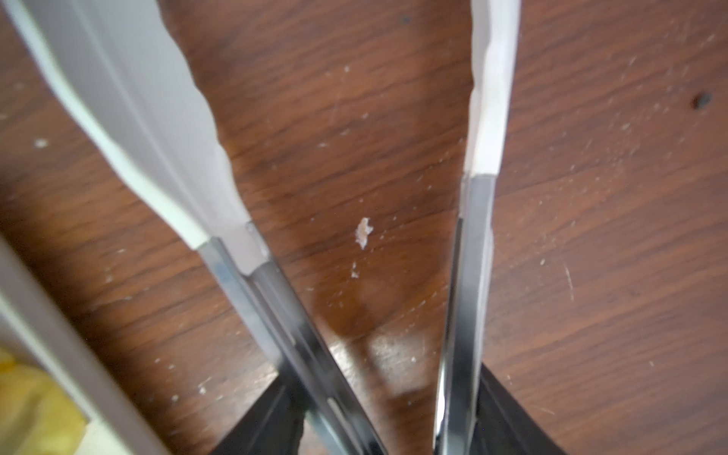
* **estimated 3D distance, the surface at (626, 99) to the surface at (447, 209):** 80 mm
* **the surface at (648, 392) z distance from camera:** 121 mm
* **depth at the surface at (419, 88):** 92 mm
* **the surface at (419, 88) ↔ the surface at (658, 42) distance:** 95 mm
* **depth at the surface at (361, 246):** 102 mm
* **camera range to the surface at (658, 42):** 98 mm
